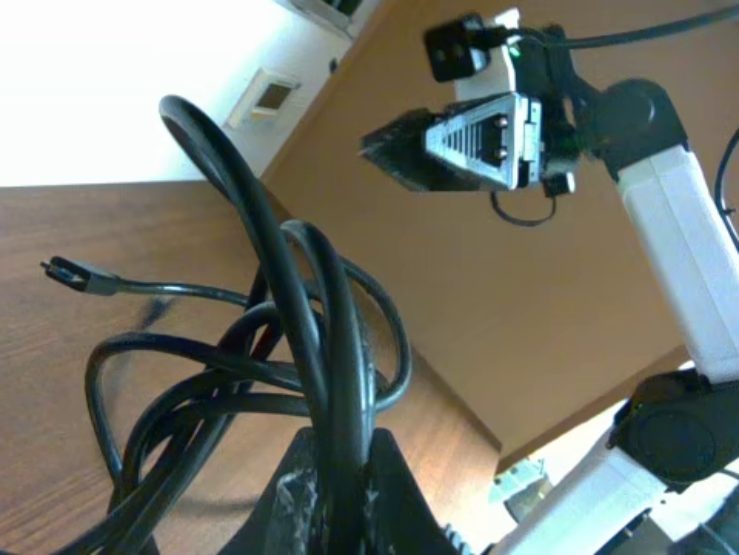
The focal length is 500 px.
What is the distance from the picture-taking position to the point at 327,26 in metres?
0.91

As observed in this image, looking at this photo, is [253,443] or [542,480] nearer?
[253,443]

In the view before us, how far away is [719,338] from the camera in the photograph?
0.39m

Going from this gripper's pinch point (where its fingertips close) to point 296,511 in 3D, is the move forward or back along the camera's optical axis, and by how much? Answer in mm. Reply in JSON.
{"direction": "back", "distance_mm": 31}

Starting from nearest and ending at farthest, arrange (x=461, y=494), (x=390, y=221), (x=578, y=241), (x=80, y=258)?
(x=80, y=258)
(x=461, y=494)
(x=578, y=241)
(x=390, y=221)

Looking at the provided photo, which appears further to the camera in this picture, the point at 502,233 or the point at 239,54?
the point at 502,233

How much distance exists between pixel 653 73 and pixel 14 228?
0.96 m

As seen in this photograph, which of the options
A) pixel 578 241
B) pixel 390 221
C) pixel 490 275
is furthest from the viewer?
pixel 390 221

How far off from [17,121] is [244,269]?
39.4 cm

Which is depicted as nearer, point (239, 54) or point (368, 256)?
point (239, 54)

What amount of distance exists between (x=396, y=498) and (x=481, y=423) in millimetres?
1047

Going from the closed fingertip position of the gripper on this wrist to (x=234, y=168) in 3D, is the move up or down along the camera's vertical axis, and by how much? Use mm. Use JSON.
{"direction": "up", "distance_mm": 57}

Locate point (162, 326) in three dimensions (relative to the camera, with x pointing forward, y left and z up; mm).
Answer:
(656, 276, -65)

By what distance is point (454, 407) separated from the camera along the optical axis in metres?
1.02

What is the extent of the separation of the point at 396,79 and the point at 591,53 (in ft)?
1.17

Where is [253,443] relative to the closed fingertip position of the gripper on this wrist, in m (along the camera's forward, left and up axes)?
(0.528, 0.143, -0.174)

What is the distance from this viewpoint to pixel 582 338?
0.94 m

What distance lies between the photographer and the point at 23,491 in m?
0.42

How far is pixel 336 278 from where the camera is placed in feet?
0.34

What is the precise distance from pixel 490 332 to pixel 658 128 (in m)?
0.67

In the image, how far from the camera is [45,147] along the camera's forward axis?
0.64m

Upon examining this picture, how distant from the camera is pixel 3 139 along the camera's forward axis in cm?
58.5

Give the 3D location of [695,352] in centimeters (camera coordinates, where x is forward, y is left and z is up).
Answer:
(39.6, -25.4, -5.8)

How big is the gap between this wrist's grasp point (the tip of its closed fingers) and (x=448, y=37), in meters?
0.37

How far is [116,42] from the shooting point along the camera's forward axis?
0.60 m

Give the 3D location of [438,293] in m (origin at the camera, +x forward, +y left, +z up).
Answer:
(1.045, -0.141, -0.033)

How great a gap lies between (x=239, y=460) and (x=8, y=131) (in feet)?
1.58
